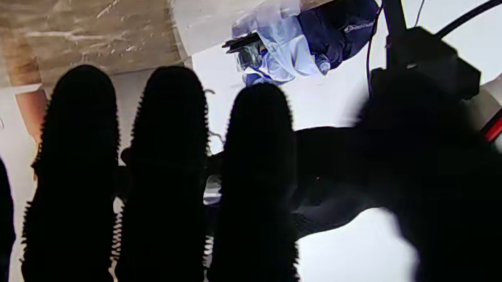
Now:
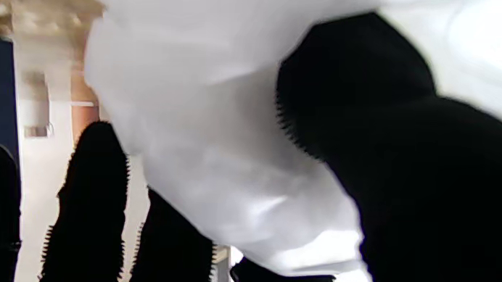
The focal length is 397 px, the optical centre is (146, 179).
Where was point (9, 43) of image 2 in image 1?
out of view
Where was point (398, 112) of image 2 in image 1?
on the gripper
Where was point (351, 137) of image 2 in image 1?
on the gripper
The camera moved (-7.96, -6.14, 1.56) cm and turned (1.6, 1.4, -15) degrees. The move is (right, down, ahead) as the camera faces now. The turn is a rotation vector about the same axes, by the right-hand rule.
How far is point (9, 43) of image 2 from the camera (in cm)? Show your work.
Same point in image 1: out of view, so can't triangulate
Estimated depth: about 18.2 cm
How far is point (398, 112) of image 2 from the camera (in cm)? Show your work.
Same point in image 1: it moves with the camera, so can't triangulate
Estimated depth: about 6.2 cm
